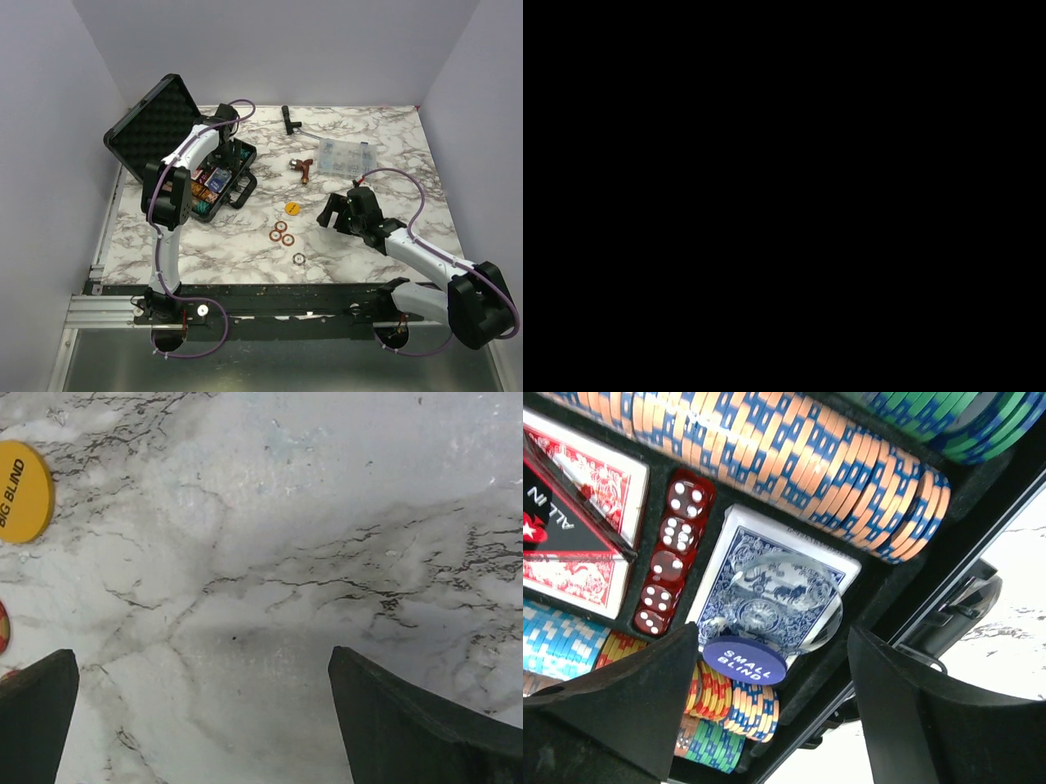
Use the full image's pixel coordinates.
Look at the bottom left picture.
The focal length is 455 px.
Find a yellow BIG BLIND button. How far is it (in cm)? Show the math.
Pixel: (14, 493)
Endpoints: (13, 441), (13, 543)
Size in pixels = 543 - 441 = 102 px
True size ≈ 4.8 cm
Depth = focal length * true size / size in pixels = 455 * 4.8 / 102 = 21.4 cm
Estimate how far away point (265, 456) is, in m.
0.167
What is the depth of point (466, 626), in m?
0.152
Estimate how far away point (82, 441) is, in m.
0.196
